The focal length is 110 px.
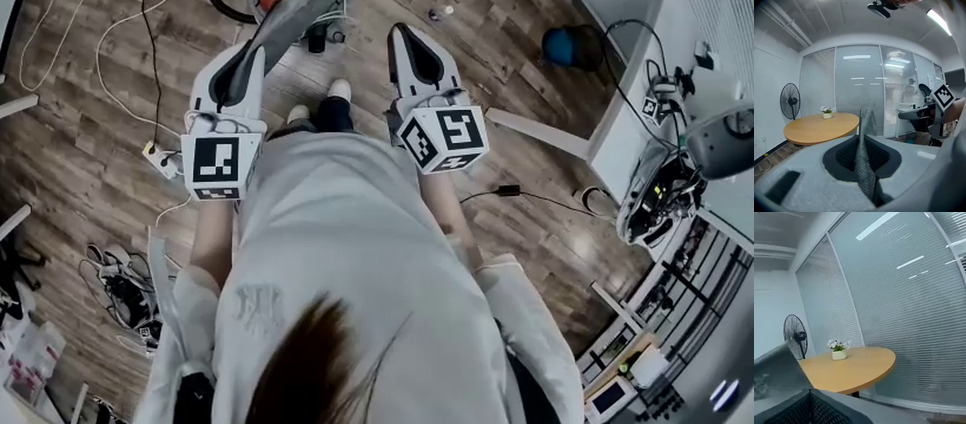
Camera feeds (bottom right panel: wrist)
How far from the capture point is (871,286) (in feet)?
4.16

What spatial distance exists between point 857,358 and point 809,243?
200.3cm

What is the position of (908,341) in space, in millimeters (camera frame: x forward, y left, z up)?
(1125, -465, -207)

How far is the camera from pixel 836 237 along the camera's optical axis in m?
1.41

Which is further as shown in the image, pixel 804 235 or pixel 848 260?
pixel 804 235

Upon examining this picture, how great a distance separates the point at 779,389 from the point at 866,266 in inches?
52.67

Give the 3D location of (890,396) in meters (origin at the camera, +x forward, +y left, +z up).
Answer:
(1.243, -0.434, -0.890)

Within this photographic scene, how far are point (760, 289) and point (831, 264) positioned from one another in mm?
1456

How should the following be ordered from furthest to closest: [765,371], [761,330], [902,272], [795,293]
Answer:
[795,293]
[761,330]
[902,272]
[765,371]

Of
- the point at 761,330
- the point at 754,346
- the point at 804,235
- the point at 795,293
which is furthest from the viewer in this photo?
the point at 795,293

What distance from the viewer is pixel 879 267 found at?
1.19 metres

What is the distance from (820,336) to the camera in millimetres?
1846

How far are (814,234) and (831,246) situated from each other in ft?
1.71

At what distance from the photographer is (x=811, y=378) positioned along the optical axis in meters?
0.58

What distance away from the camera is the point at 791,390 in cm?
14.8

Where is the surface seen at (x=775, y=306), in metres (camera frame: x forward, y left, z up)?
(1.734, 1.542, 0.268)

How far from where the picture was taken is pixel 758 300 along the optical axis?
150.4cm

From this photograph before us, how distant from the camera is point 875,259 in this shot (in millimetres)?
1200

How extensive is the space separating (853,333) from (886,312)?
0.48 m

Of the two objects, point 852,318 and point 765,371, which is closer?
point 765,371

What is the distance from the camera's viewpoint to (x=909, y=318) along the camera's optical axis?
1108 millimetres

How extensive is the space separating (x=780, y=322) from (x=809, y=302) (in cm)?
67.2
